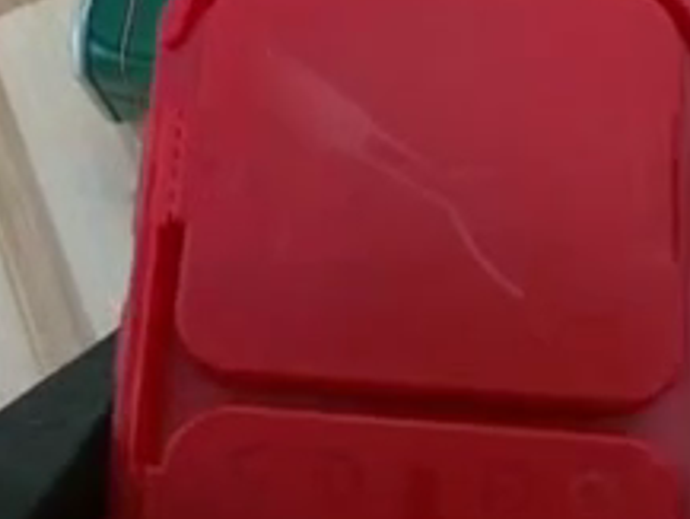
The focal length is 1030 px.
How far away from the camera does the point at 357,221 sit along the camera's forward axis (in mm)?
78

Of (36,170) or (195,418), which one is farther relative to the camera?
(36,170)

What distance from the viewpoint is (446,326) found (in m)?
0.077

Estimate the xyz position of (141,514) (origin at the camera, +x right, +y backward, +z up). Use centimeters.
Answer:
(-1.5, -7.5, -1.8)

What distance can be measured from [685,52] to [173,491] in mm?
52

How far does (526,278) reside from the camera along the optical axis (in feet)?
0.254

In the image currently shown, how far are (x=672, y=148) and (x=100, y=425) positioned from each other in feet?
0.161

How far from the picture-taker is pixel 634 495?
74mm

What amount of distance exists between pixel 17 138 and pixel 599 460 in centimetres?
12.0

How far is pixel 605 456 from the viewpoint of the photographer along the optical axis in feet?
0.245

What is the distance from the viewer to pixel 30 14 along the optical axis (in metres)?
0.169

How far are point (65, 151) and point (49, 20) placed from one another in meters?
0.024

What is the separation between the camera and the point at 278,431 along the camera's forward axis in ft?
0.245

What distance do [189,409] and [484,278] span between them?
0.024 metres

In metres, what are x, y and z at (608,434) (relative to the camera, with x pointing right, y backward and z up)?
(0.019, -0.077, -0.013)

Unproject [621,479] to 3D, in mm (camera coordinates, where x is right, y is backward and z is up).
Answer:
(19, -74, -15)

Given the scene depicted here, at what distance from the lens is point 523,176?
7.9 cm

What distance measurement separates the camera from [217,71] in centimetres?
8.1

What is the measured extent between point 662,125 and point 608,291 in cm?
1.4
